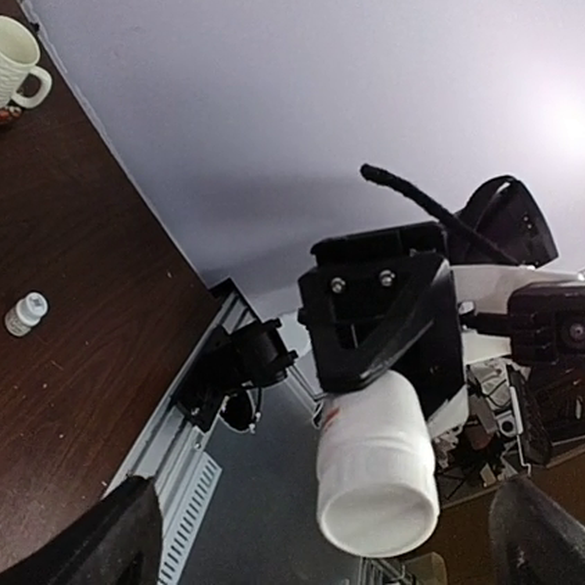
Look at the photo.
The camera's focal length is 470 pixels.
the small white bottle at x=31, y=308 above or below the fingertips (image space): above
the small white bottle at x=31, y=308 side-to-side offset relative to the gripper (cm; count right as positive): -28.9
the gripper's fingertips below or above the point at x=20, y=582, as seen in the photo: above
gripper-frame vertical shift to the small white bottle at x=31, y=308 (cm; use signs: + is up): -11.3
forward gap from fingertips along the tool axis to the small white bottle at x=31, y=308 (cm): 27.7
